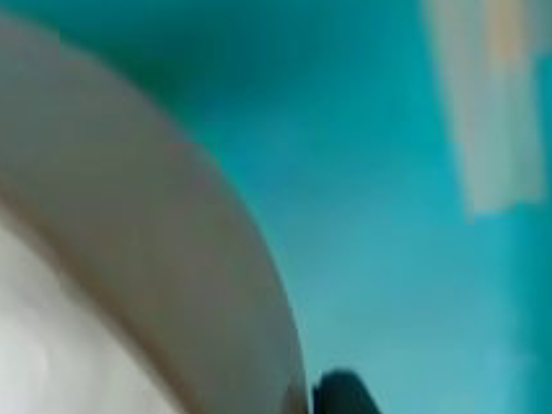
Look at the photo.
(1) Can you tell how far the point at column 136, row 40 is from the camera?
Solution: By my estimate, the point at column 136, row 40 is 186 millimetres from the camera.
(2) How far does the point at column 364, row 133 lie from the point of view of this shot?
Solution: Looking through the camera, the point at column 364, row 133 is about 187 millimetres away.
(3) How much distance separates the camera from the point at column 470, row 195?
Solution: The camera is separated from the point at column 470, row 195 by 189 millimetres.
